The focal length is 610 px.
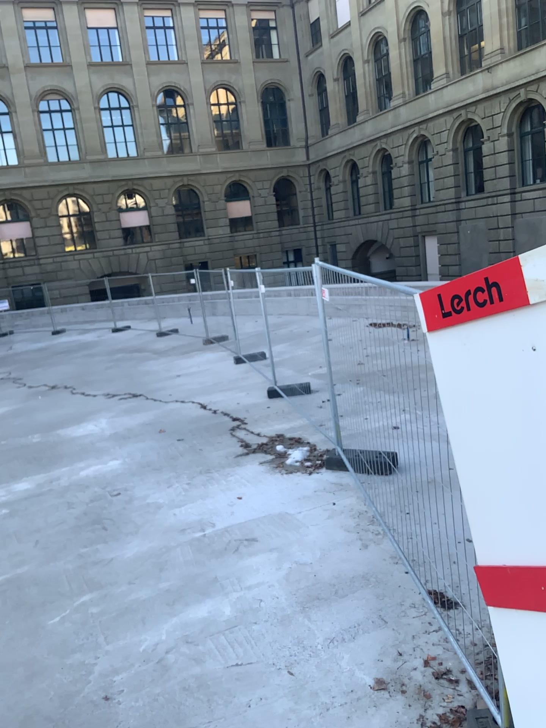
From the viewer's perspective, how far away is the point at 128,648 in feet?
11.7

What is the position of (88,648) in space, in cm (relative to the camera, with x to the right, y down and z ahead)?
(-109, 174, 362)

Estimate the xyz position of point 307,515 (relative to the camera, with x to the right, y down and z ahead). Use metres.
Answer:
(0.28, 1.28, 4.89)

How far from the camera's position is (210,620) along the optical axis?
374 cm

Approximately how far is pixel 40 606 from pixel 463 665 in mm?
2733

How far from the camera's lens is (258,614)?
3.75 meters

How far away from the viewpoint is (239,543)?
15.0 feet

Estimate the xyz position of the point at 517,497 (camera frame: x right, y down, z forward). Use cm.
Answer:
(80, 46, 198)

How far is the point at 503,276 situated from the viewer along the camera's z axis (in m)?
1.87

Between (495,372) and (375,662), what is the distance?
6.77 ft

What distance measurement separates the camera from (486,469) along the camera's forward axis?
205 cm

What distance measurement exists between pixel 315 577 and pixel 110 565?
5.06 ft

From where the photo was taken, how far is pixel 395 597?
12.4 feet

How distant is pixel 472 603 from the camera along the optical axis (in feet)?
12.0

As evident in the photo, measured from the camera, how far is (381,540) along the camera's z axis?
445 centimetres
